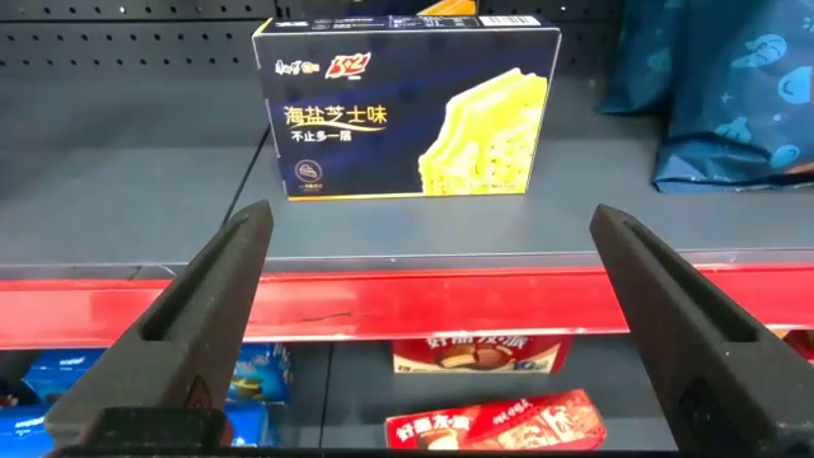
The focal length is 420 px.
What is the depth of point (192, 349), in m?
0.074
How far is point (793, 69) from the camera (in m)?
0.236
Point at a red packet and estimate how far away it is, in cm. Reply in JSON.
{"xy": [552, 421], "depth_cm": 45.3}
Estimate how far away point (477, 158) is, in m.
0.255
